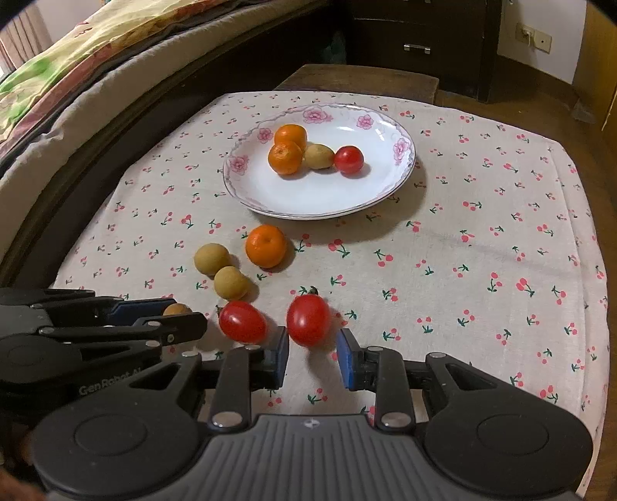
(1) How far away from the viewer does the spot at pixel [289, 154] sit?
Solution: Close to 26.0 cm.
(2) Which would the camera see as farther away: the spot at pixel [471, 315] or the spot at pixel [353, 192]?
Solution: The spot at pixel [353, 192] lies farther out.
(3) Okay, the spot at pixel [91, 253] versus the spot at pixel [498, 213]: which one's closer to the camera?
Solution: The spot at pixel [498, 213] is closer to the camera.
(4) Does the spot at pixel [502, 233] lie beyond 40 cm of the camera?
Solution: no
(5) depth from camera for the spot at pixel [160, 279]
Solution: Around 24.5 cm.
